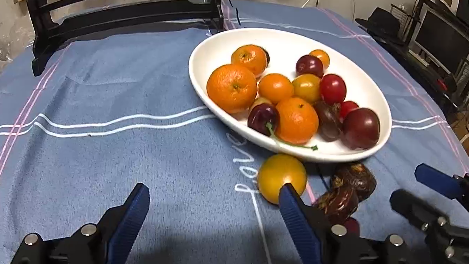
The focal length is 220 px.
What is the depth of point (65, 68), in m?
0.27
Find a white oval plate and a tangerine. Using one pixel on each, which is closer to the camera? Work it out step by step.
White oval plate: pixel (285, 47), depth ≈ 31.5 cm
Tangerine: pixel (230, 85), depth ≈ 17.9 cm
Comparison: 17.9 < 31.5
Closer to the camera: tangerine
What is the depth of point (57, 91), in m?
0.22
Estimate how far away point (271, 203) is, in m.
0.16
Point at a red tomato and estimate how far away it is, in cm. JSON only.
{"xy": [331, 87], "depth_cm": 18.5}
